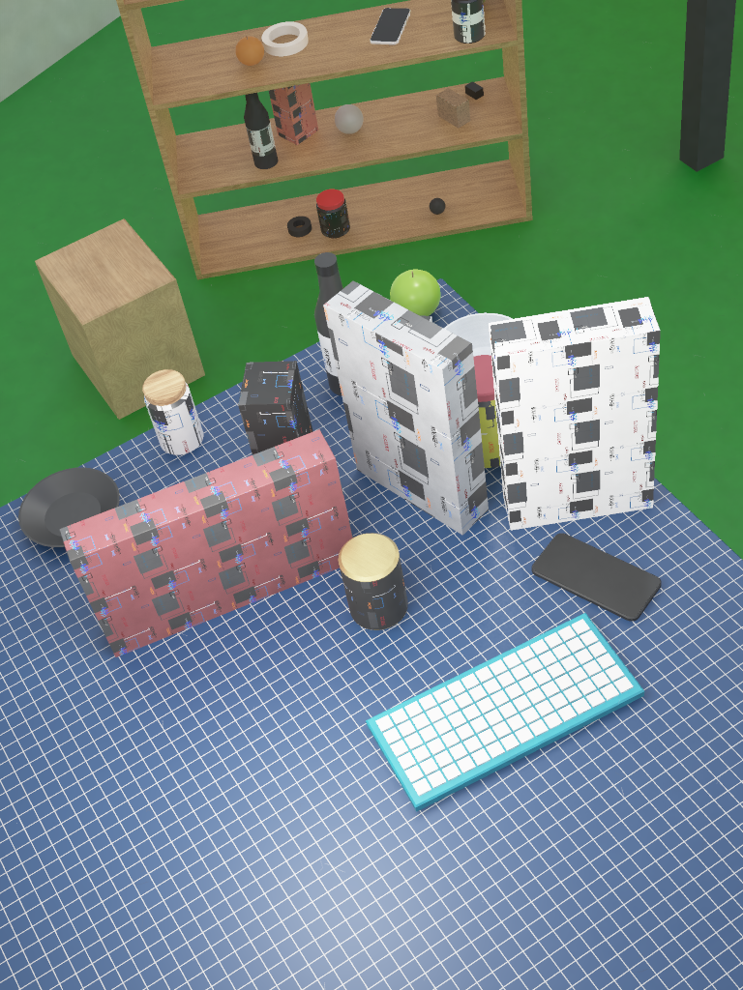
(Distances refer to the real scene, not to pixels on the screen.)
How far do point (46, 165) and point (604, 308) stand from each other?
2.865 m

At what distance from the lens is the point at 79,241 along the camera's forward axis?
10.979ft

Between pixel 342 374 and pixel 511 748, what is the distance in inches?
20.19

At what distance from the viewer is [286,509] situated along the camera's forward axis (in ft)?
5.609

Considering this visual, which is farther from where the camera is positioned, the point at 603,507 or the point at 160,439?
the point at 160,439

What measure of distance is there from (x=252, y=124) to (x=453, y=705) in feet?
6.978

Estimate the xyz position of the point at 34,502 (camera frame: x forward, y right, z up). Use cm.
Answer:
(195.2, -46.6, -1.0)

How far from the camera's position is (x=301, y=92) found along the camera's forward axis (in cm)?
347.3

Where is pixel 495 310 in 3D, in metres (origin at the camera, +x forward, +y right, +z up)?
(3.477, 0.306, 0.454)

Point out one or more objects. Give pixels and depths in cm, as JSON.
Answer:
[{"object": "box", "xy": [211, 542], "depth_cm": 170.0}]

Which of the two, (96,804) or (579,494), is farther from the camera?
(579,494)

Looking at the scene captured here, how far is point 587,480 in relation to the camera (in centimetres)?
177.2

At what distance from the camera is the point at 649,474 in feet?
5.827

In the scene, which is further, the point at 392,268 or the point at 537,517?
the point at 392,268

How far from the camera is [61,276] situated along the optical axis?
3270mm

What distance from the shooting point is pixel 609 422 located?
169.6 centimetres

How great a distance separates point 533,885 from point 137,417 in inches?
82.89

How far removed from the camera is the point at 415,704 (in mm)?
1664
